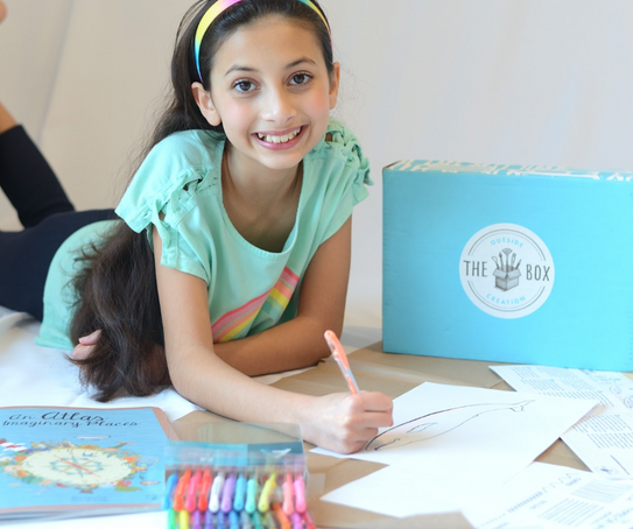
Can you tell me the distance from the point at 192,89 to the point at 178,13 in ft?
3.73

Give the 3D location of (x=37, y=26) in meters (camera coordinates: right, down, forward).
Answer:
(-0.77, -0.66, 2.37)

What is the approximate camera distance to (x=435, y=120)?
6.99ft

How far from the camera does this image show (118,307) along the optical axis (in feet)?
4.20

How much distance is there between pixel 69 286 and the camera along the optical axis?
1.46 m

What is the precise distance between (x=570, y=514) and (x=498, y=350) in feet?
1.78

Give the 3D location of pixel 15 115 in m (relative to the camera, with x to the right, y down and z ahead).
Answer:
(-0.84, -0.42, 2.40)

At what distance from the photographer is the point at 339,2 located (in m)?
2.18

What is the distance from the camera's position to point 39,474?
0.90 metres

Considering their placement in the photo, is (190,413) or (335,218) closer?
(190,413)

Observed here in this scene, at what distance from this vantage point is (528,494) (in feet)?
2.80

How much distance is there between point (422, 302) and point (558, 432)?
0.41m

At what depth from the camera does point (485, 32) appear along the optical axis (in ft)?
6.84

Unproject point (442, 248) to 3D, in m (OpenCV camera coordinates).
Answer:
(0.20, -0.02, 1.35)

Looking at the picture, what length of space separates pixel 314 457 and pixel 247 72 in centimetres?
50

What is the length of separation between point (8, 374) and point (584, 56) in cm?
146

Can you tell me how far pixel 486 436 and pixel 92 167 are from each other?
1660 mm

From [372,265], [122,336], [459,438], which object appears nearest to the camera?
[459,438]

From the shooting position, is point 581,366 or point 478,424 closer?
point 478,424

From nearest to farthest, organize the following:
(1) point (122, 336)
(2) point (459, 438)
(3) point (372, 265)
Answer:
(2) point (459, 438)
(1) point (122, 336)
(3) point (372, 265)

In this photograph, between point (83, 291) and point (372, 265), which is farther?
point (372, 265)

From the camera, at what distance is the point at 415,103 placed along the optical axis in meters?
2.15

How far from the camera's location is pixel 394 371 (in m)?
1.29
